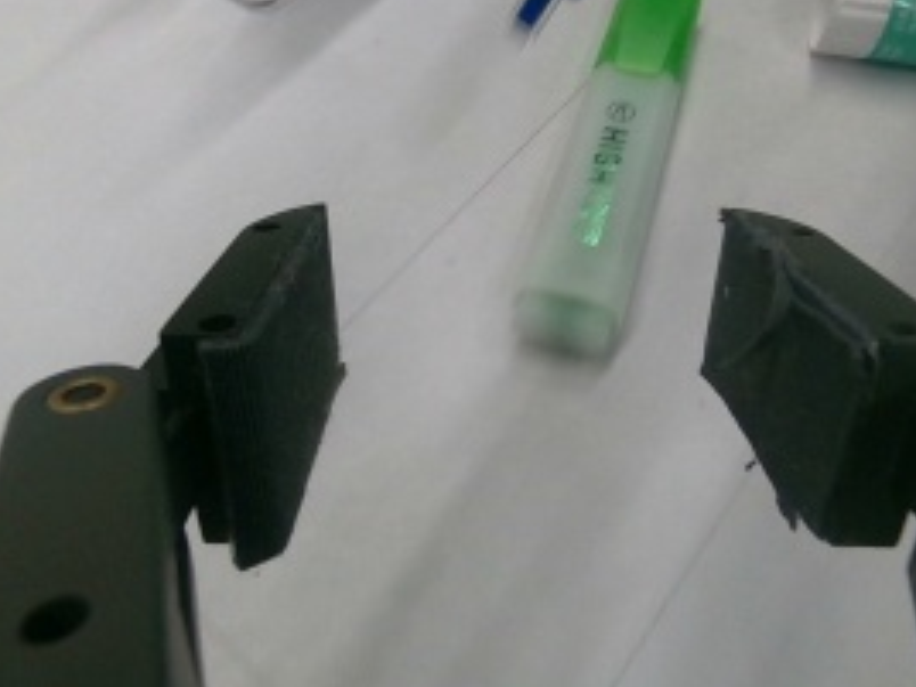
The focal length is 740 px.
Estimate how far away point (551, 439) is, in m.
0.159
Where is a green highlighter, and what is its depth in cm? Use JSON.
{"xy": [613, 165], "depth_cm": 17.7}
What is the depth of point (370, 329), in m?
0.175
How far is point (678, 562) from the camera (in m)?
0.145
